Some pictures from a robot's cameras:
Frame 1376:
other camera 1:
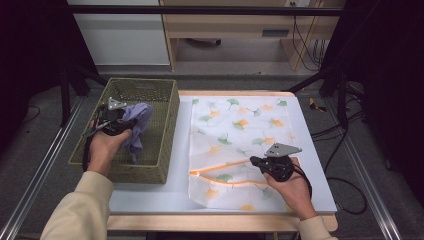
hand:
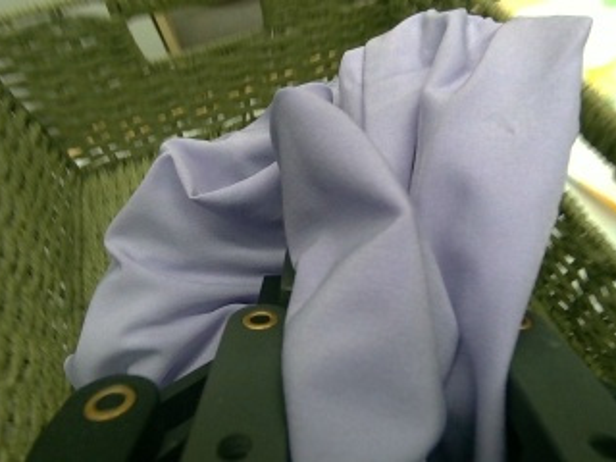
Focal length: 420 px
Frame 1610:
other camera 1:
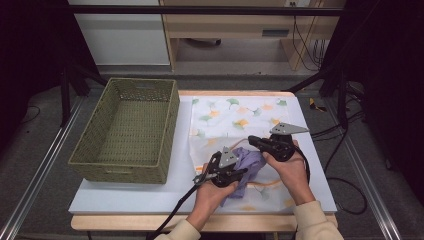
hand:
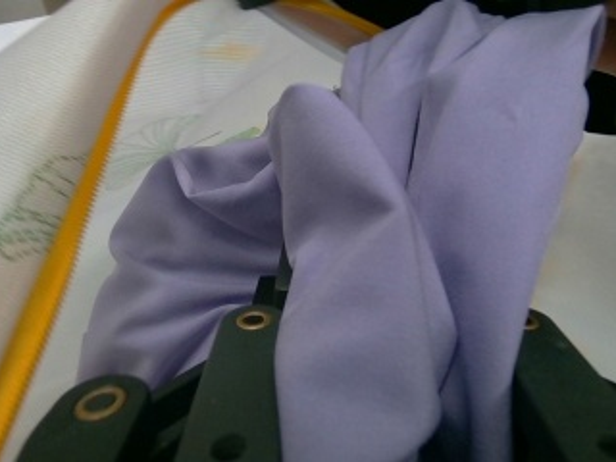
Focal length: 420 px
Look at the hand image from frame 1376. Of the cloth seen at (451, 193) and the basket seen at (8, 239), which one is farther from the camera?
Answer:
The basket
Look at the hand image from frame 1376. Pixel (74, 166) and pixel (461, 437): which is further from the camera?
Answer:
Pixel (74, 166)
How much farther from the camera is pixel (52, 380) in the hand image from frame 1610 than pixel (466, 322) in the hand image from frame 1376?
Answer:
2.8 inches
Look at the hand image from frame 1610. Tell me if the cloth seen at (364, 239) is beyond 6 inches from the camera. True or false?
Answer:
False
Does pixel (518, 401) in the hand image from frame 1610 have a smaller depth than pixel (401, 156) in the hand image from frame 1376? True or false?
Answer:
True
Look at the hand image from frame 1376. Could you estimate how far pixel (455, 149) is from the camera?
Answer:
2.9 inches
